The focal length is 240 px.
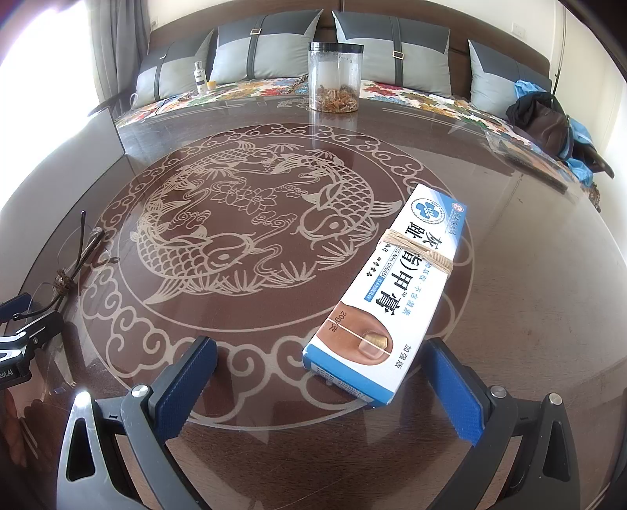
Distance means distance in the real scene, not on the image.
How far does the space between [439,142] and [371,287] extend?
28.0 cm

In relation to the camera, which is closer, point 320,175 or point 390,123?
point 320,175

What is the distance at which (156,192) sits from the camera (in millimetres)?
199

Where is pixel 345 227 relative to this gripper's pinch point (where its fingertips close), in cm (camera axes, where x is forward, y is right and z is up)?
(3.4, 1.8, 6.5)

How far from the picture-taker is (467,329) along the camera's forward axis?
118 millimetres

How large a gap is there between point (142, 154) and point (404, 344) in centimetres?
41.3

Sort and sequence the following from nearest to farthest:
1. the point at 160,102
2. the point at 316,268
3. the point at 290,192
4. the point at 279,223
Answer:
the point at 316,268
the point at 279,223
the point at 290,192
the point at 160,102

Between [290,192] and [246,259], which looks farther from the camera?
[290,192]

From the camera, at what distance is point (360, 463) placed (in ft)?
0.265

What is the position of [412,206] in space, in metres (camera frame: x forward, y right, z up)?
(0.140, 0.059, 0.039)

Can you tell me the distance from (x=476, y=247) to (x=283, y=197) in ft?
0.511

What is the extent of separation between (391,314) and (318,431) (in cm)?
6.2

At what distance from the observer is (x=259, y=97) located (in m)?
0.399

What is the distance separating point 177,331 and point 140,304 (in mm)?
39

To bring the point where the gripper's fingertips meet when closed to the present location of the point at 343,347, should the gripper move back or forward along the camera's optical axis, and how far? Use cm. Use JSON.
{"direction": "back", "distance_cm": 3.7}

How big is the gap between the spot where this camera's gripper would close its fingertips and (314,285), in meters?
0.028

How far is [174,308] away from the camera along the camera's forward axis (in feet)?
0.412

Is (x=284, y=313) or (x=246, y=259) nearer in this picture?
(x=284, y=313)

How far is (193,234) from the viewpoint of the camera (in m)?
0.161

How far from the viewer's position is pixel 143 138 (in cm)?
32.2

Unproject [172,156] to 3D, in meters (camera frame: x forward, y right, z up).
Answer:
(0.247, -0.188, 0.147)

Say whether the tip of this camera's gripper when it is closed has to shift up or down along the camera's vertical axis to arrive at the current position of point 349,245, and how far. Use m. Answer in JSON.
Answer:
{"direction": "up", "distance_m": 0.052}

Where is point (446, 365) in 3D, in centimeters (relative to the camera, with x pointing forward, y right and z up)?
(8.6, 5.4, -4.1)

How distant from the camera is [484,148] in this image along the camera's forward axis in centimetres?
28.1

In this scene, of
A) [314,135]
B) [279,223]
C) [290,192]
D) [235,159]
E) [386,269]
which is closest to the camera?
[386,269]

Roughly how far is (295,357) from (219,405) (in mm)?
46

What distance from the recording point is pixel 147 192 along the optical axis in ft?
0.660
